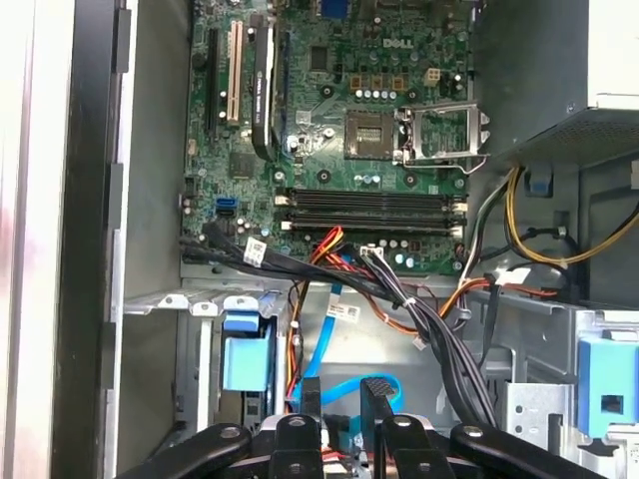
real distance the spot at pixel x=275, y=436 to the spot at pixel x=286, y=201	23.3 centimetres
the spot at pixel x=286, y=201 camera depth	32.6 centimetres
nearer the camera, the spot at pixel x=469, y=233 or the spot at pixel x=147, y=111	The spot at pixel x=147, y=111
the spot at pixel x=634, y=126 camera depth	23.0 centimetres
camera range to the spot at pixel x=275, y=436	11.1 centimetres
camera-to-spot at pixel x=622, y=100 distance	20.7 centimetres
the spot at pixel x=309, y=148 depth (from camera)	34.6 centimetres
